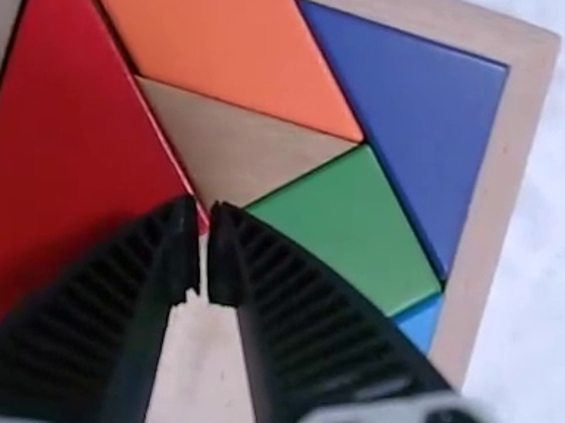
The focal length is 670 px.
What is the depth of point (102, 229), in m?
0.136
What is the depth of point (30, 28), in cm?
13.5
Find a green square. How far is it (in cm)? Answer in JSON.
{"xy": [340, 209], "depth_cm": 13.8}
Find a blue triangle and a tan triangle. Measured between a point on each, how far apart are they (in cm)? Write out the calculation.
Blue triangle: pixel (423, 96), depth ≈ 13.9 cm
Tan triangle: pixel (240, 153), depth ≈ 13.7 cm
Offset in the image plane ≈ 4.0 cm
Depth offset = 13.9 - 13.7 = 0.2 cm
Straight-line distance = sqrt(offset in the image plane^2 + depth offset^2) = sqrt(4.0^2 + 0.2^2) = 4.0 cm
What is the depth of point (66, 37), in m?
0.135
